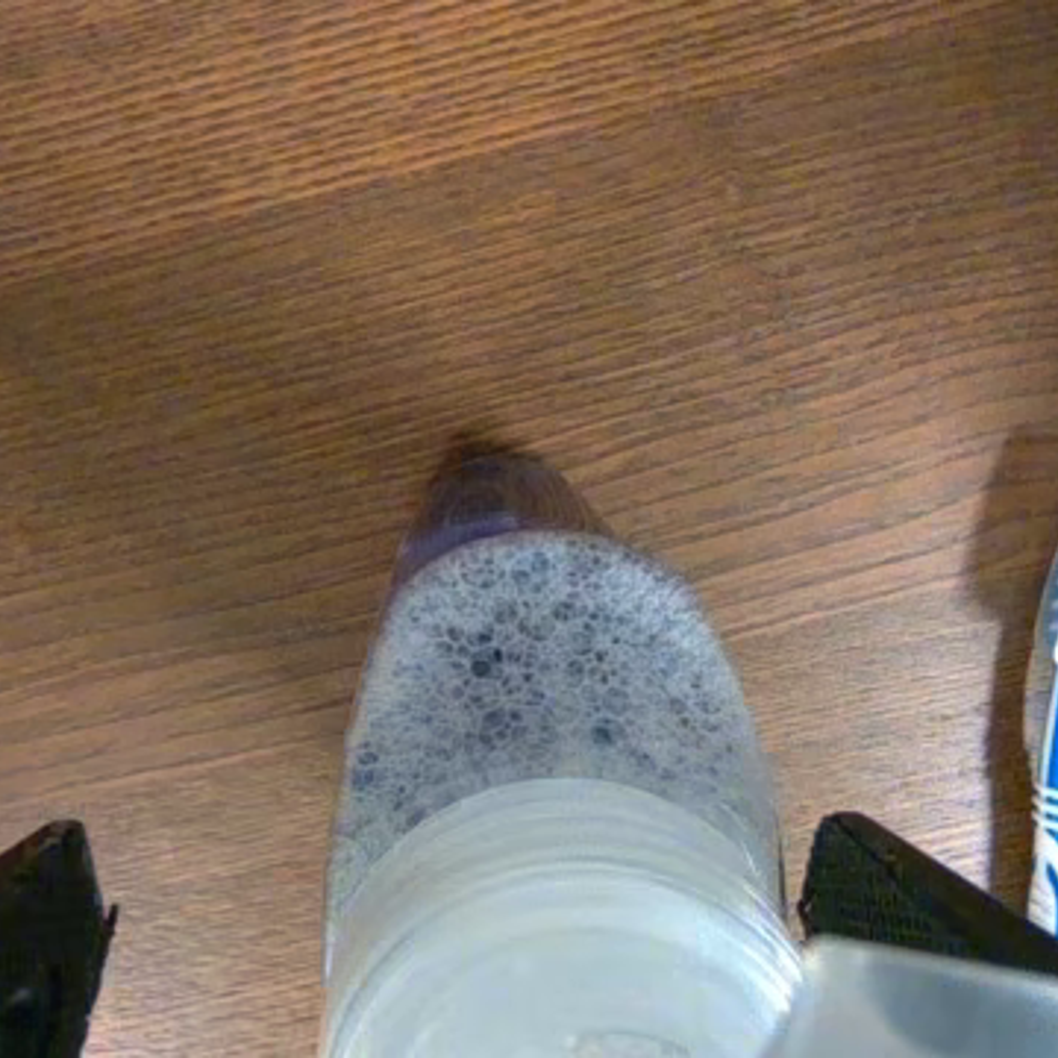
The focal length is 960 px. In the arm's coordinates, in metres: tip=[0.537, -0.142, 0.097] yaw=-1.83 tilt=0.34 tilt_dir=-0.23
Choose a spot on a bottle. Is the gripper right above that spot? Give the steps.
Bottle: at (556, 927)
Where the gripper would land: (454, 868)
Offset right in the image ~ 0.008 m
Offset up in the image ~ 0.003 m
Image right, in the arm's axes = (cos(yaw), sin(yaw)) = (cos(-1.83), sin(-1.83)) = (-0.256, -0.967)
Image up, in the arm's axes = (-sin(yaw), cos(yaw)) = (0.967, -0.256)
Move = offset right * image right + offset up * image up = 0.008 * (-0.256, -0.967) + 0.003 * (0.967, -0.256) = (0.001, -0.009) m
Target = tip + move = (0.537, -0.142) + (0.001, -0.009) = (0.538, -0.151) m
Length of the move = sqrt(0.001**2 + (-0.009)**2) = 0.009 m
Lined up (within 0.02 m)? 0.009 < 0.02, so yes
